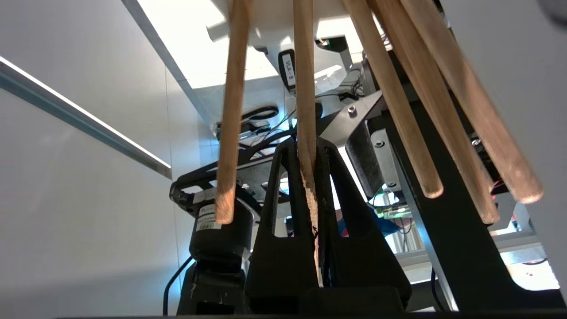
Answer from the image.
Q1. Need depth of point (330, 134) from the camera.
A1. About 13.3 inches.

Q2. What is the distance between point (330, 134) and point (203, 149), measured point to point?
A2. About 36.9 inches.

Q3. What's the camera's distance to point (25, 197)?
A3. About 12.4 inches.

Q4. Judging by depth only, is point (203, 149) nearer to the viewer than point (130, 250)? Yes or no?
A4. No.

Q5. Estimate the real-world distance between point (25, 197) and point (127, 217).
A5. About 8.1 inches.

